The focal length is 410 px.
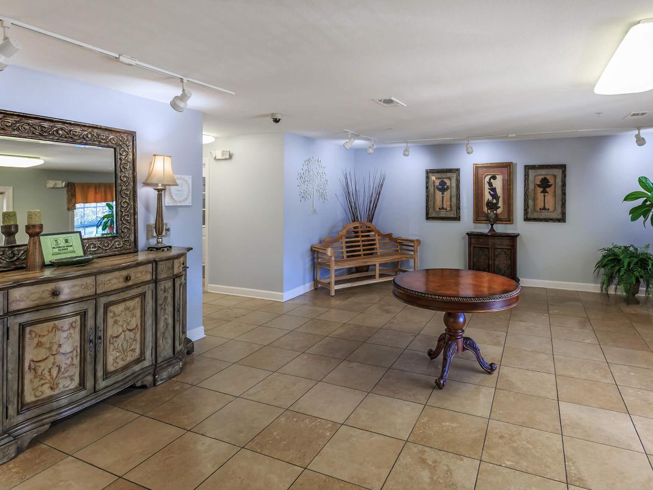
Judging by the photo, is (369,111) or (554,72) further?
(369,111)

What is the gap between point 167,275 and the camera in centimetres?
320

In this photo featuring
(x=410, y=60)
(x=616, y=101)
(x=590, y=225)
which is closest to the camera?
(x=410, y=60)

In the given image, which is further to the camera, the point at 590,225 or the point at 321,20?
the point at 590,225

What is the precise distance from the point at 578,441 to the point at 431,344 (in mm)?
1685

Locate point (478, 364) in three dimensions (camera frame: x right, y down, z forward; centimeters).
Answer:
(129, 101, 352)

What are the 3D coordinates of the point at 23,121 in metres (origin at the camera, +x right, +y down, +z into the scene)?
(-2.01, -0.82, 2.69)

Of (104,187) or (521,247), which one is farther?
(521,247)

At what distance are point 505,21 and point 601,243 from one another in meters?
5.20

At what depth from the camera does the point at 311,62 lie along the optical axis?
2791mm

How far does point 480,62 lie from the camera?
2.82 meters

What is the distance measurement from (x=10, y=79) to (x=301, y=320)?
3402 millimetres

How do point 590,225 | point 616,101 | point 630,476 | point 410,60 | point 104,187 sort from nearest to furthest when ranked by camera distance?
point 630,476, point 410,60, point 104,187, point 616,101, point 590,225

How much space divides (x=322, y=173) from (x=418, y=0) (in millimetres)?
4618

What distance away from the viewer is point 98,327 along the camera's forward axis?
8.61 feet

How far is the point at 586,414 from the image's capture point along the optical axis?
269 cm

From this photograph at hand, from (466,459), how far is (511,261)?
4.76 m

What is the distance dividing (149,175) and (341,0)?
7.57 feet

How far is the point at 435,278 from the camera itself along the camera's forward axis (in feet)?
11.6

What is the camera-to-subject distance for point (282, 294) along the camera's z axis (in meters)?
5.67

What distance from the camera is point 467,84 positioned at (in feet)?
10.8

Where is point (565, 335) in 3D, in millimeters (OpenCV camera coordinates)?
(2438, 923, 4274)

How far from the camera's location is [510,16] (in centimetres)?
215
